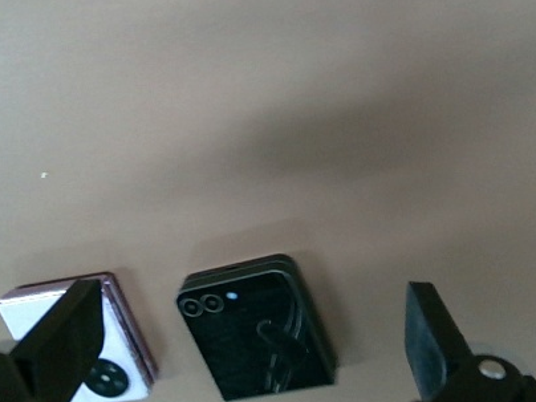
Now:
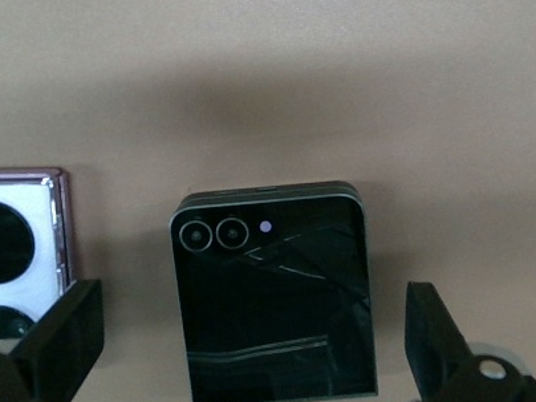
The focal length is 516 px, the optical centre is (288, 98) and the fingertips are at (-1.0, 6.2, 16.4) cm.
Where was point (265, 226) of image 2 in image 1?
[231, 295]
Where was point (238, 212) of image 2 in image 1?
[212, 290]
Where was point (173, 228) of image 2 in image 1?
[178, 304]
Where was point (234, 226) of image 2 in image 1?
[212, 299]
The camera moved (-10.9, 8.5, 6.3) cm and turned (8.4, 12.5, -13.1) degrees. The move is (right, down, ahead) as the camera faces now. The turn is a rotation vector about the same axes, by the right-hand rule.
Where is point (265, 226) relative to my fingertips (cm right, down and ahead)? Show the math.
Same point in image 1: (231, 295)
Lens distortion: small
With the camera's turn undone = (231, 295) rotated by (-8.4, -12.5, 13.1) degrees = (45, 368)
Disparity in x = 45 - 265 = -220 px
Pixels from centre = 45 - 288 = -243 px
Depth = (focal length * move right - pixels from centre * move ahead) / disparity = (516 * (-10.9) - (-243) * 6.3) / (-220) = (-5624.4 - (-1530.9)) / (-220) = -4093.5 / (-220) = 18.6 cm
Right of the camera = (x - centre x) * depth / focal length = (265 - 288) * 18.6 / 516 = -0.8 cm
Down from the camera = (y - centre y) * depth / focal length = (226 - 98) * 18.6 / 516 = 4.6 cm
Offset = (right, down, depth) - fingertips = (-0.8, 4.6, 18.6) - (-1.0, 6.2, 16.4) = (0.2, -1.6, 2.2) cm
Would closing now pinch that exact spot? no
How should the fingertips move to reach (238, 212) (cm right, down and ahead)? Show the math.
Same point in image 1: (212, 290)
Lens distortion: small
With the camera's turn undone = (212, 290) rotated by (-8.4, -12.5, 13.1) degrees = (24, 359)
Disparity in x = 24 - 238 = -214 px
Pixels from centre = 24 - 288 = -264 px
Depth = (focal length * move right - pixels from centre * move ahead) / disparity = (516 * (-10.9) - (-264) * 6.3) / (-214) = (-5624.4 - (-1663.2)) / (-214) = -3961.2 / (-214) = 18.5 cm
Right of the camera = (x - centre x) * depth / focal length = (238 - 288) * 18.5 / 516 = -1.8 cm
Down from the camera = (y - centre y) * depth / focal length = (212 - 98) * 18.5 / 516 = 4.1 cm
Offset = (right, down, depth) - fingertips = (-1.8, 4.1, 18.5) - (-1.0, 6.2, 16.4) = (-0.8, -2.1, 2.1) cm
Would closing now pinch that exact spot? no
